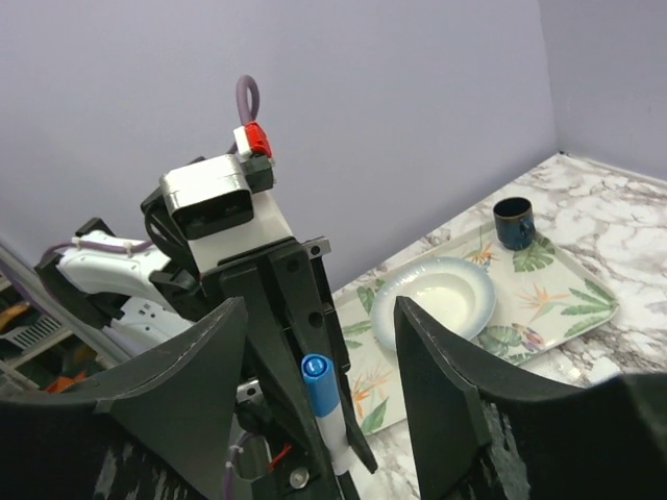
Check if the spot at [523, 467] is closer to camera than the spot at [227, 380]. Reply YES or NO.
YES
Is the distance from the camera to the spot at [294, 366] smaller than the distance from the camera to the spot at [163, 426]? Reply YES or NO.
NO
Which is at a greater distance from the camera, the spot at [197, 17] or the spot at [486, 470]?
the spot at [197, 17]
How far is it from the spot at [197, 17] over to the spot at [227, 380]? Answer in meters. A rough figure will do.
0.64 m
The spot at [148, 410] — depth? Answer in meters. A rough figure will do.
0.07 m
